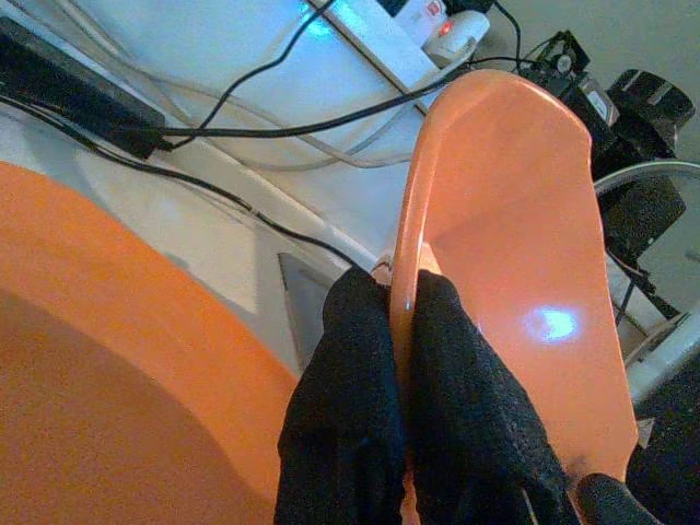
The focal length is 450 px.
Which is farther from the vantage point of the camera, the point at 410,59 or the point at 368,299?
the point at 410,59

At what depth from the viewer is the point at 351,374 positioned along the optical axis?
0.06 meters

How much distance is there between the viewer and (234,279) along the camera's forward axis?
1.140 ft

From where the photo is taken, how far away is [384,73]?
0.45m

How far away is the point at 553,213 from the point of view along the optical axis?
197 millimetres

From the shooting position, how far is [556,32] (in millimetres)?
742

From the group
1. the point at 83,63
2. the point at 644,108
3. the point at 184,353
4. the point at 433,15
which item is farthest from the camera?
the point at 644,108

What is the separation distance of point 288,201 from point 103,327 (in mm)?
333

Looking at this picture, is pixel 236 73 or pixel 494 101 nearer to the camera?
pixel 494 101

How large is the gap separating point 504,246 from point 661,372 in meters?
0.63

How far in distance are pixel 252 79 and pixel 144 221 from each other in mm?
190

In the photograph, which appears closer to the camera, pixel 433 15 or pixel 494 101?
pixel 494 101

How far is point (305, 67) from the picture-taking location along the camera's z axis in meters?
0.43

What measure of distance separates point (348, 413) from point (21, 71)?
0.40 m

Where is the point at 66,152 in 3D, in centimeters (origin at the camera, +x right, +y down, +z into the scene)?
(-20.9, -8.2, 31.8)

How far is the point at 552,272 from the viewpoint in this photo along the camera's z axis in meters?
0.21

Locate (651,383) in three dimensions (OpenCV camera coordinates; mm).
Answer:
(449, 177, 663)

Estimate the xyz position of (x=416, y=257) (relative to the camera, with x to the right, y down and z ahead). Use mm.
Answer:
(12, -1, 82)

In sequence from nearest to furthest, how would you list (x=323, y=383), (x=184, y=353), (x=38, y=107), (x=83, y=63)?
(x=323, y=383)
(x=184, y=353)
(x=38, y=107)
(x=83, y=63)

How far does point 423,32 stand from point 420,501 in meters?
0.52

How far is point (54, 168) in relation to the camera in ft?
0.95

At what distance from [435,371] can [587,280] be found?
0.17m

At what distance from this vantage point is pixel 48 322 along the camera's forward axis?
0.17m
